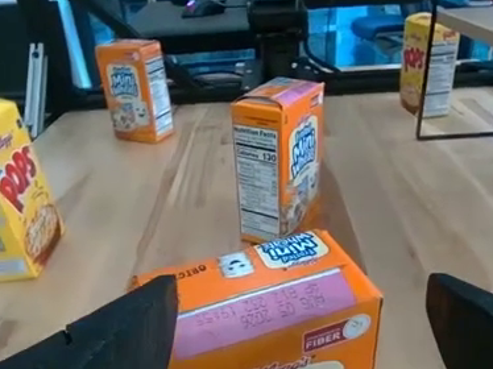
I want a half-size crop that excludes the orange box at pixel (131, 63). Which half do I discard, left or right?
left
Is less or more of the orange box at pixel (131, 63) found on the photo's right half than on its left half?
less
